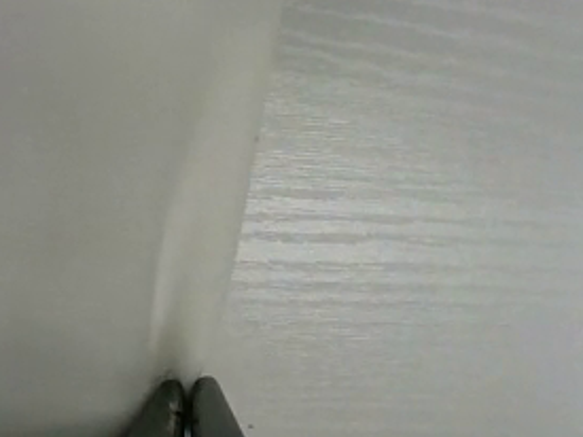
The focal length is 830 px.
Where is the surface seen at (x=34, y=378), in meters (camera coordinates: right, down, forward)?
(-0.054, 0.034, 0.169)

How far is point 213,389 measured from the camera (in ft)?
0.452

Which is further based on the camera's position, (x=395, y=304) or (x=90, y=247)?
(x=395, y=304)

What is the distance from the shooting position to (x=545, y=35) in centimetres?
18.0

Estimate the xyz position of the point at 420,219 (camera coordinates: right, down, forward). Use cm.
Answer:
(2.7, 0.1, 18.4)

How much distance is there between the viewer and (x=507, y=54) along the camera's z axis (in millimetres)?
179

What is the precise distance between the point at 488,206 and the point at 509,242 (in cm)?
1.0

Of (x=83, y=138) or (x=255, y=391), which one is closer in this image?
(x=83, y=138)

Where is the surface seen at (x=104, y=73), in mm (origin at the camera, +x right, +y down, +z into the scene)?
(-36, -28, 160)

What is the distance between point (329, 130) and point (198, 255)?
0.037m

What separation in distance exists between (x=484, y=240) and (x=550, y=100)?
32 millimetres

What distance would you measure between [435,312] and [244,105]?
64 mm

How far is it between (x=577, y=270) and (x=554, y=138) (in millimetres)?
31

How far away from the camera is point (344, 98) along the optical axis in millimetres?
173

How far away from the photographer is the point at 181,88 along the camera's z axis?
0.164m

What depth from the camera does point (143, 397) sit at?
6.85 inches

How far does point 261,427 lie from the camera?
187 millimetres

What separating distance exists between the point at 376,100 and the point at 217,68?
3.4cm

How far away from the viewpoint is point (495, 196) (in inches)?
7.32

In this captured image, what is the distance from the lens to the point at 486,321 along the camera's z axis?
19.3 centimetres
